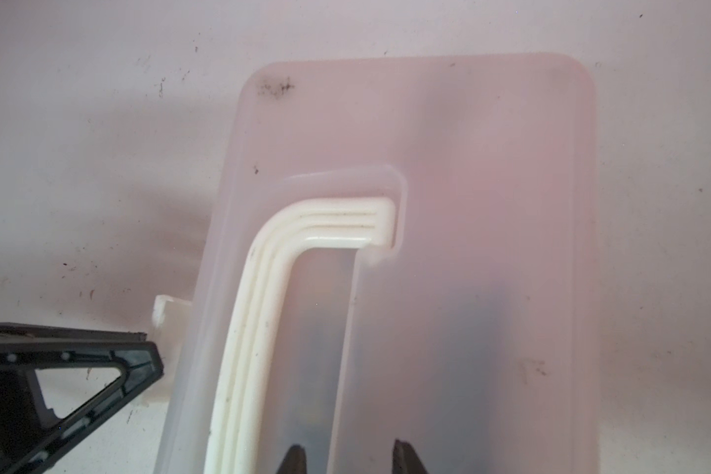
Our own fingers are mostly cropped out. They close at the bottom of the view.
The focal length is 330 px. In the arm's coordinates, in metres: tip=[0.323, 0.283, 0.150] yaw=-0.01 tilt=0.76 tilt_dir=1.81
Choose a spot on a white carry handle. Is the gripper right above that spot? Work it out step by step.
White carry handle: at (354, 223)
Where the gripper would land: (388, 408)
Gap right in the image ≈ 0.004 m
Gap up in the image ≈ 0.070 m
Image right, in the arm's axes = (cos(yaw), sin(yaw)) = (cos(-0.01), sin(-0.01)) = (1.000, -0.010)
Image up, in the arm's axes = (-sin(yaw), cos(yaw)) = (0.010, 1.000)
Move = gap right × image right + gap up × image up = 0.004 × (1.000, -0.010) + 0.070 × (0.010, 1.000) = (0.005, 0.070) m
New position = tip + move = (0.323, 0.283) + (0.005, 0.070) = (0.328, 0.353) m
Length of the move = √(0.005² + 0.070²) = 0.070 m
Lined up (within 0.02 m)? 0.070 ≥ 0.02, so no
